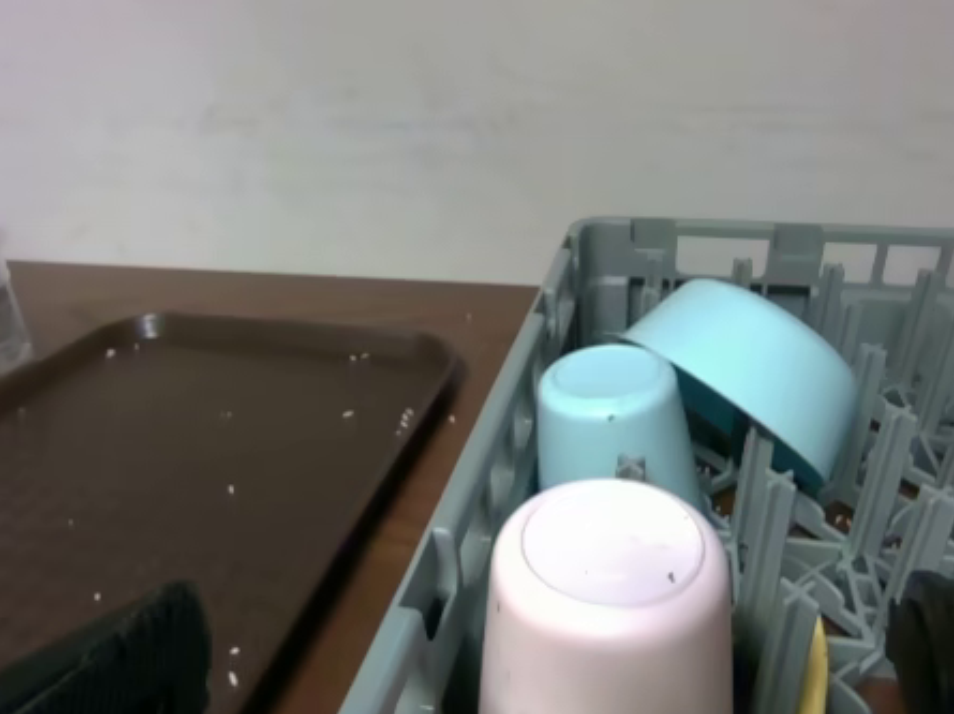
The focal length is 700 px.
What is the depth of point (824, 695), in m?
0.241
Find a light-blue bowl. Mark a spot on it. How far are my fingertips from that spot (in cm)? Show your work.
Where the fingertips would meet: pixel (534, 638), depth ~ 9.5 cm
Light-blue bowl: pixel (736, 341), depth ~ 29.1 cm
Forward = object depth - fingertip depth = 29.1 - 9.5 = 19.6 cm
Right of the fingertips ~ 8.4 cm
Down from the fingertips ~ -5.2 cm
Straight-line distance = sqrt(forward**2 + right**2 + down**2) = sqrt(19.6**2 + 8.4**2 + (-5.2)**2) = 21.9 cm
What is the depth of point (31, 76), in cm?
61.8
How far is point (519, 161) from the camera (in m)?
0.576
